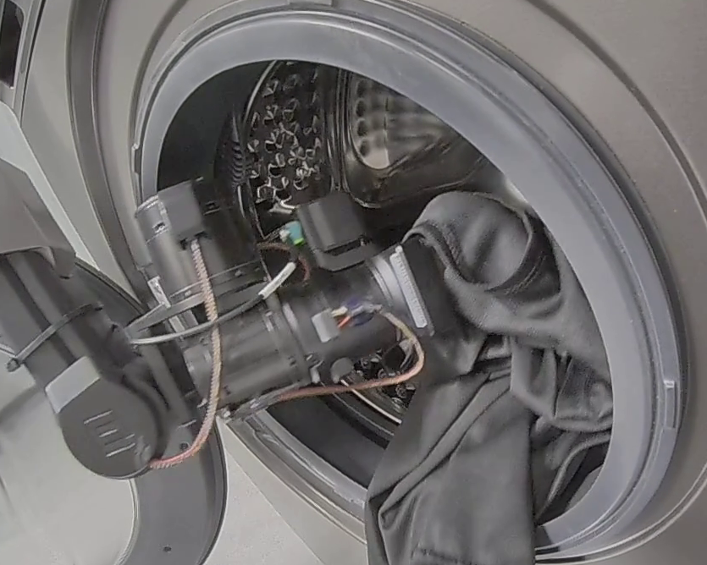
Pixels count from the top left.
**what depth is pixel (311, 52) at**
It's about 5.5 inches away.

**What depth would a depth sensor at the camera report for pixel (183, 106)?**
It's 7.8 inches away.

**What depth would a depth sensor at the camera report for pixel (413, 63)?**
The depth is 4.7 inches.

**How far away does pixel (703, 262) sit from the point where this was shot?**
Its depth is about 3.7 inches.

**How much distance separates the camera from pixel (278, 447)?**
It's roughly 14.4 inches from the lens.

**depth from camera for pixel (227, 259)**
It's roughly 8.8 inches from the lens.

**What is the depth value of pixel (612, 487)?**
It's roughly 5.6 inches from the lens.

